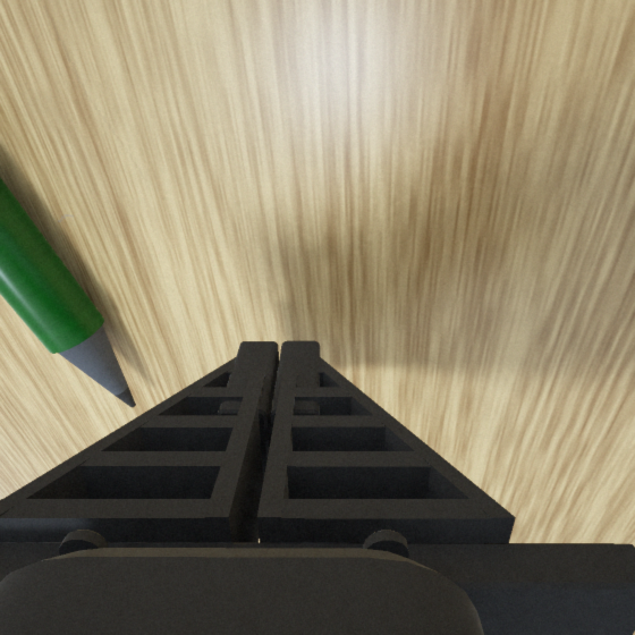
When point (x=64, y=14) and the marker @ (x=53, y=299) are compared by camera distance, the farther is the marker @ (x=53, y=299).
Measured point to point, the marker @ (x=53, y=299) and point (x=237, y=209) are 6.0 cm apart.
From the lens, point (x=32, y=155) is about 11.0 cm away.
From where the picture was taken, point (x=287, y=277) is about 10.8 cm away.
